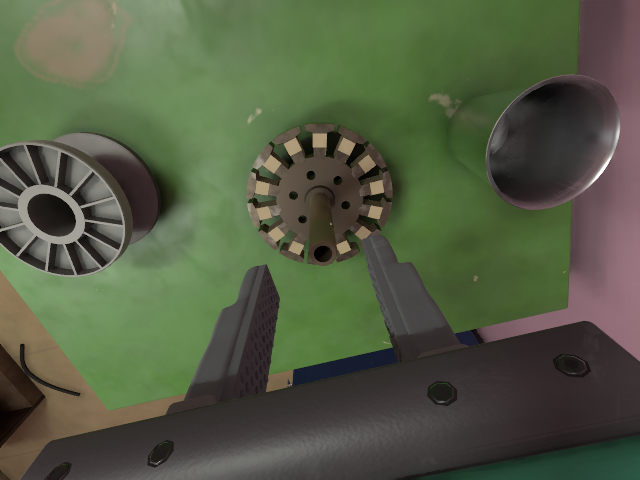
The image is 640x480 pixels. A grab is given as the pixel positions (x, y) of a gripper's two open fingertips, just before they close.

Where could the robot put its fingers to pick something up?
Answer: [[492, 206], [554, 64]]

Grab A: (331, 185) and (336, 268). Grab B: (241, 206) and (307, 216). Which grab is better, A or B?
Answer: A

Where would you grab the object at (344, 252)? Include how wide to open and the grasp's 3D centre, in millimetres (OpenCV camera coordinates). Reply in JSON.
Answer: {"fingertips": [[273, 221], [368, 239]], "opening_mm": 57, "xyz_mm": [1, -6, 195]}

